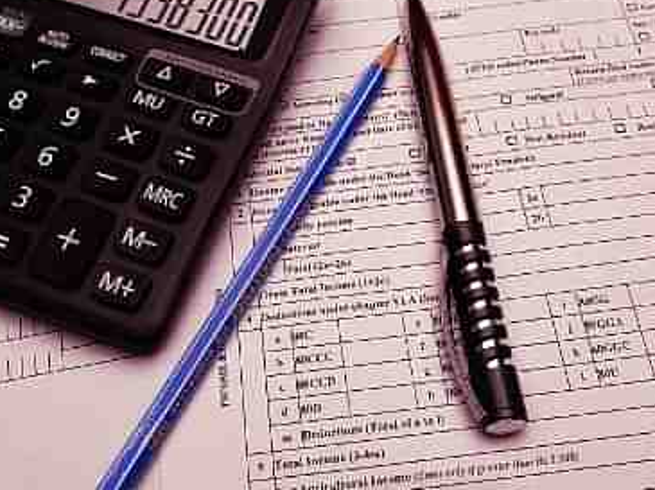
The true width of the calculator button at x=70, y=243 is 1.8 cm.
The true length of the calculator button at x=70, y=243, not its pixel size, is 2.9 cm.
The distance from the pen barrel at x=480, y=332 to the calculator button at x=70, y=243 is 13.6 cm.
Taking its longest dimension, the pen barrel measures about 6.8 cm.
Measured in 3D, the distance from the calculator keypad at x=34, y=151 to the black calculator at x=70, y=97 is 2.4 cm.
